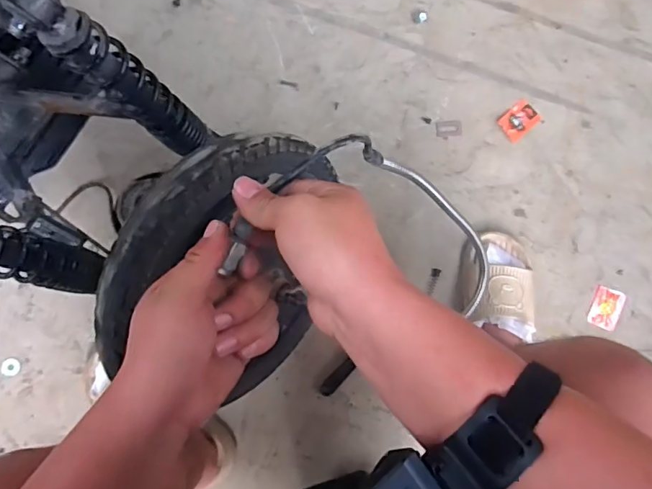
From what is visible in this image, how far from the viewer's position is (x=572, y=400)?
0.850 ft

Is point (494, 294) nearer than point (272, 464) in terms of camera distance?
Yes

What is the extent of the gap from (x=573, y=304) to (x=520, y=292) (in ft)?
0.453

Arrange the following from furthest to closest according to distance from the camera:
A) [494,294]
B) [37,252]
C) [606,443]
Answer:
[494,294], [37,252], [606,443]

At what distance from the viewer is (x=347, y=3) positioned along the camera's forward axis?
85.9cm

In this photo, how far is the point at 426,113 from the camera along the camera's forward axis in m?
0.849

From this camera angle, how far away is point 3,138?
625 millimetres

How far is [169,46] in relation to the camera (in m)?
0.878

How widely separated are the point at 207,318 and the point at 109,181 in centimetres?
67.2

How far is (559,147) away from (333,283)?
27.74 inches

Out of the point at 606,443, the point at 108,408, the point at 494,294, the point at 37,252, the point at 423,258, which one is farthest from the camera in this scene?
the point at 423,258

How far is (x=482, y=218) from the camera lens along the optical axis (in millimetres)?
816

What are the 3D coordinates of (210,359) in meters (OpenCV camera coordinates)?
(-0.070, 0.072, 0.327)

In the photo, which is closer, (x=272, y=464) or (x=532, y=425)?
(x=532, y=425)

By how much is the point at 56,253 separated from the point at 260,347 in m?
0.284

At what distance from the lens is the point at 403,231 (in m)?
0.840

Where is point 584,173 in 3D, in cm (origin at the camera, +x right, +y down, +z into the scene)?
(46.4, -12.7, 80.7)

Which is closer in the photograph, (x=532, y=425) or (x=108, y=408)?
(x=532, y=425)

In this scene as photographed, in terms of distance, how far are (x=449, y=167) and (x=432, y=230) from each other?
4.58 inches

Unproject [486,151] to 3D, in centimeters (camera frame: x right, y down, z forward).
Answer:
(29.2, -16.8, 83.4)

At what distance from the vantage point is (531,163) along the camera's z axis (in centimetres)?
82.0

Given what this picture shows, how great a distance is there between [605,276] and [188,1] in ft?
2.927

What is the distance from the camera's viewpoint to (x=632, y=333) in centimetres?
78.1
